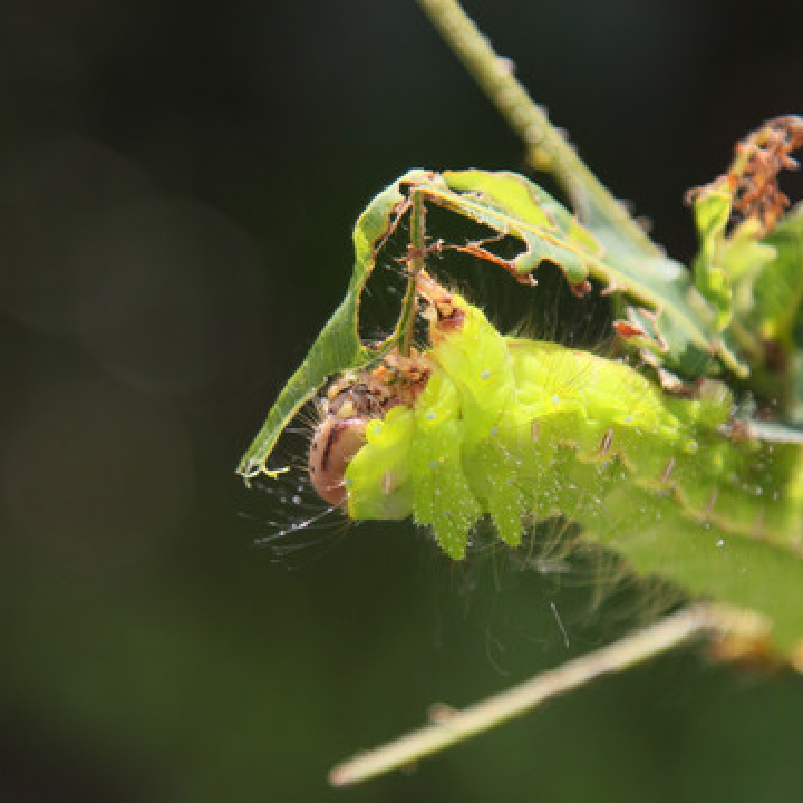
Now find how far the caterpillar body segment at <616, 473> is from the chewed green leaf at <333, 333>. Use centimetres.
Roughly 4.0 centimeters in a straight line.
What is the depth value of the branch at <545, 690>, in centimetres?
I'd estimate 17.5 centimeters.
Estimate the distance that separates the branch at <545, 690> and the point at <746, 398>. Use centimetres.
About 3.2 centimeters, straight-line.
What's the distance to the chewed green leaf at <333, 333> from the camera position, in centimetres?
I'd say 14.8 centimeters.
